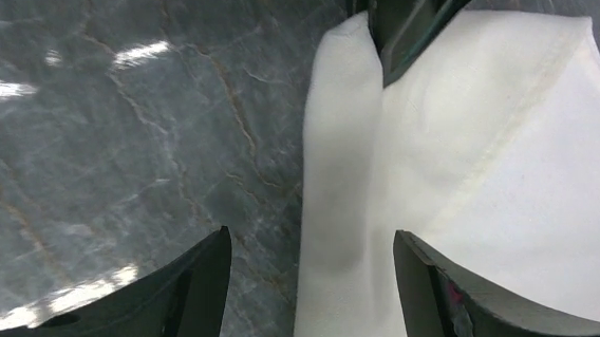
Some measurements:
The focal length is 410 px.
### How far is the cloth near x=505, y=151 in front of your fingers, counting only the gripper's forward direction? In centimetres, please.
7.3 centimetres

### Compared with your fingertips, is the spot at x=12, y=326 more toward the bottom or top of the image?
bottom

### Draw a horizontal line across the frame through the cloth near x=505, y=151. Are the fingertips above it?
no

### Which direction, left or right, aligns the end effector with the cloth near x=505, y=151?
right

